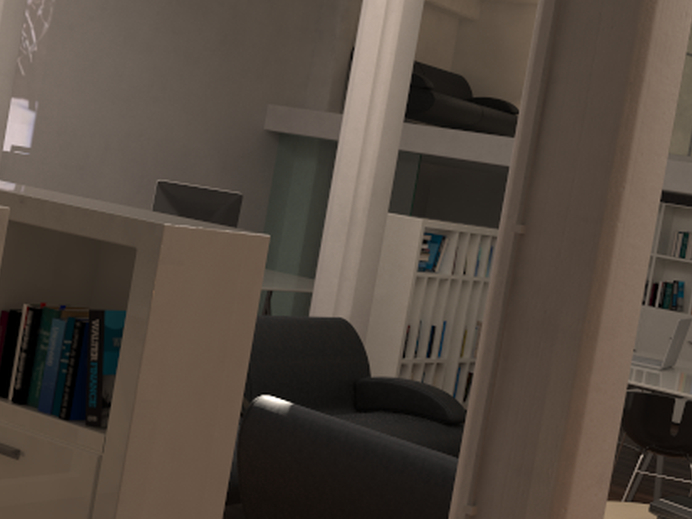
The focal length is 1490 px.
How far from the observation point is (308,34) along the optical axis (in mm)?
20524

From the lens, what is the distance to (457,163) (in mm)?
20899

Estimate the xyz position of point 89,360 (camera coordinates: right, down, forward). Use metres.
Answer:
(-0.77, 0.30, 4.44)

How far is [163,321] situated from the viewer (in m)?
4.35

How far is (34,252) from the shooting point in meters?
4.73

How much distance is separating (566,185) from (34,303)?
1.77 meters

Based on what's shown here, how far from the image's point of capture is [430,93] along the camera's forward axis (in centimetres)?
2043

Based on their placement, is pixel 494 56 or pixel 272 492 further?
pixel 494 56

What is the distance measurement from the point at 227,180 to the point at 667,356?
781 centimetres

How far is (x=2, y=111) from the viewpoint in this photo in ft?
50.7

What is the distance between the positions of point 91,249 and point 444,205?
1924 centimetres

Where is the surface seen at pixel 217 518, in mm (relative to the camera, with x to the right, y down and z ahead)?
(-411, 822, 4756)

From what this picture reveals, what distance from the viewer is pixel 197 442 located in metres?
4.59

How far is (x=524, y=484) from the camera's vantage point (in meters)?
4.95

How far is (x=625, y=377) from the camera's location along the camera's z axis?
514 centimetres

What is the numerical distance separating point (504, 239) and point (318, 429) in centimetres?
159

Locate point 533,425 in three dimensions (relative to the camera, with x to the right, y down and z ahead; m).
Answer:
(0.61, 0.54, 4.94)

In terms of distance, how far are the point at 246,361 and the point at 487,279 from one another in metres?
10.1

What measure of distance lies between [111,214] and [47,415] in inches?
25.6
